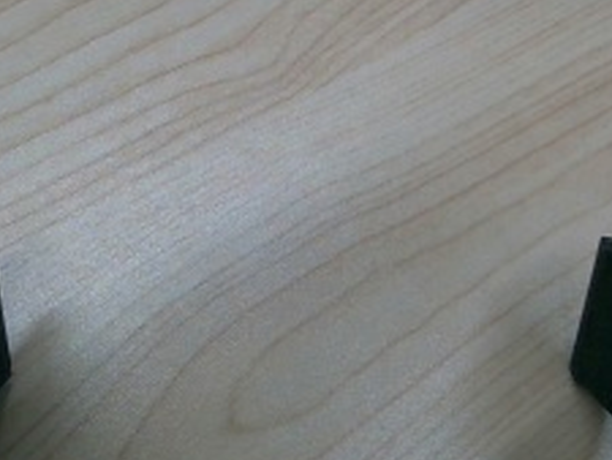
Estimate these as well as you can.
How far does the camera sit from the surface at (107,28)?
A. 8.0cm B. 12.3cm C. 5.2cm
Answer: B. 12.3cm
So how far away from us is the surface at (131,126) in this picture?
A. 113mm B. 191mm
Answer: A. 113mm
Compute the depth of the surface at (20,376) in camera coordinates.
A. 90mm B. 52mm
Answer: A. 90mm
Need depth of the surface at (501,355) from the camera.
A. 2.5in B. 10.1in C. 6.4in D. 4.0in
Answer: D. 4.0in
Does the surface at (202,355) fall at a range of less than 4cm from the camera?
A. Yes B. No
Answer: B. No
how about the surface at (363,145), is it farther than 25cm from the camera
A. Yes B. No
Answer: B. No
